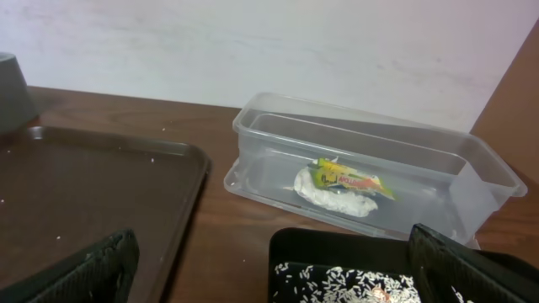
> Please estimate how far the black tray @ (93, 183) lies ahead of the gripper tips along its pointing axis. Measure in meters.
Around 0.222 meters to go.
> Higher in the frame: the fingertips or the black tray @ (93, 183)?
The black tray @ (93, 183) is higher in the frame.
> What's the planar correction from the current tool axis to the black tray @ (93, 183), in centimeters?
Go 22.2 centimeters left and 11.0 centimeters down.
